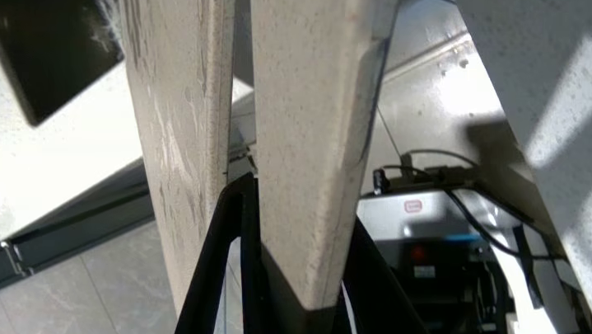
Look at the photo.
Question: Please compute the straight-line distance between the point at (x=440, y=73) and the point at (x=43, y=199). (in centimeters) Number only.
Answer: 93

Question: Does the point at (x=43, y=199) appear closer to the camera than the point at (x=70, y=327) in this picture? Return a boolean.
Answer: True

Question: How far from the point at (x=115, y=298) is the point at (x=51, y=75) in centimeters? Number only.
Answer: 126

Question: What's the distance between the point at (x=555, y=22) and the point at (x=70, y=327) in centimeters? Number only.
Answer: 196

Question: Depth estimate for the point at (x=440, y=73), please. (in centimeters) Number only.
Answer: 128

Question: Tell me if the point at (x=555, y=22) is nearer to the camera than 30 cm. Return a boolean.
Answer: False

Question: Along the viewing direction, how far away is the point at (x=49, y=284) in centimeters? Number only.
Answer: 194

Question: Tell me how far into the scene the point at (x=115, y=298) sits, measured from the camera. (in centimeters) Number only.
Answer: 180

